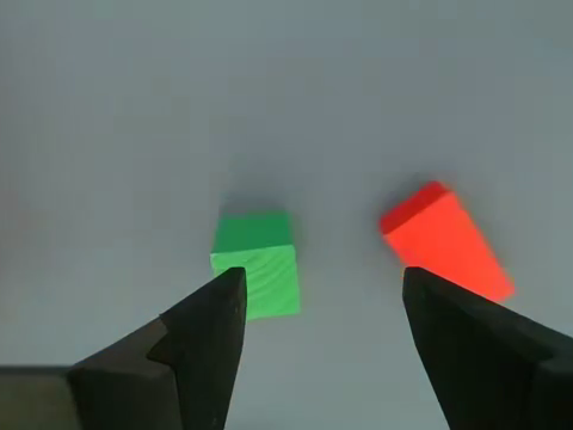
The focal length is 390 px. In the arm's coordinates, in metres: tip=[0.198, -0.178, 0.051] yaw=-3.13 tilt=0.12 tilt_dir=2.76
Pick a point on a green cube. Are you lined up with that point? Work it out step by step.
Green cube: pixel (254, 262)
Spot straight below the gripper: (294, 201)
Error right in the picture ≈ -0.019 m
Error up in the picture ≈ -0.014 m
Picture right, in the arm's axes = (cos(yaw), sin(yaw)) = (cos(-3.13), sin(-3.13)) = (-1.000, -0.012)
Picture up, in the arm's axes = (-sin(yaw), cos(yaw)) = (0.012, -1.000)
Move = error right × picture right + error up × picture up = -0.019 × (-1.000, -0.012) + (-0.014) × (0.012, -1.000) = (0.019, 0.014) m
Target = tip + move = (0.198, -0.178) + (0.019, 0.014) = (0.217, -0.164) m
Distance to move = √(0.019² + 0.014²) = 0.024 m
Lined up (within 0.02 m)? 0.024 ≥ 0.02, so no
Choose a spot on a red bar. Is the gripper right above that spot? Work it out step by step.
Red bar: pixel (447, 243)
Spot straight below the gripper: (294, 201)
Error right in the picture ≈ 0.066 m
Error up in the picture ≈ -0.017 m
Picture right, in the arm's axes = (cos(yaw), sin(yaw)) = (cos(-3.13), sin(-3.13)) = (-1.000, -0.012)
Picture up, in the arm's axes = (-sin(yaw), cos(yaw)) = (0.012, -1.000)
Move = error right × picture right + error up × picture up = 0.066 × (-1.000, -0.012) + (-0.017) × (0.012, -1.000) = (-0.066, 0.016) m
Target = tip + move = (0.198, -0.178) + (-0.066, 0.016) = (0.132, -0.162) m
Distance to move = √((-0.066)² + 0.016²) = 0.068 m
Lined up (within 0.02 m)? 0.068 ≥ 0.02, so no
